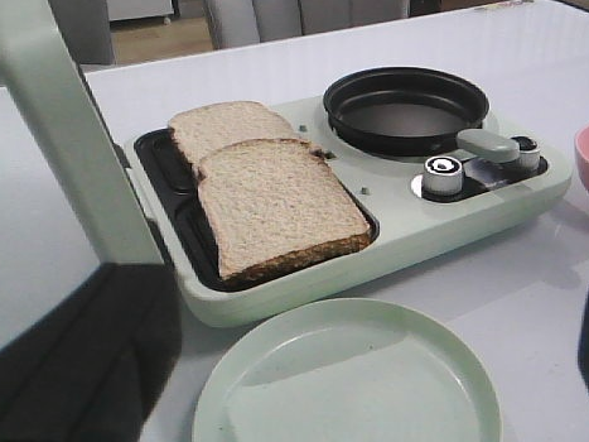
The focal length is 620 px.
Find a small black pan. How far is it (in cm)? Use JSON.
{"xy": [387, 110], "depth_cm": 64.3}
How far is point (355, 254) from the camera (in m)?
0.44
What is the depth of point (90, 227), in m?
0.33
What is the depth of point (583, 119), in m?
0.76
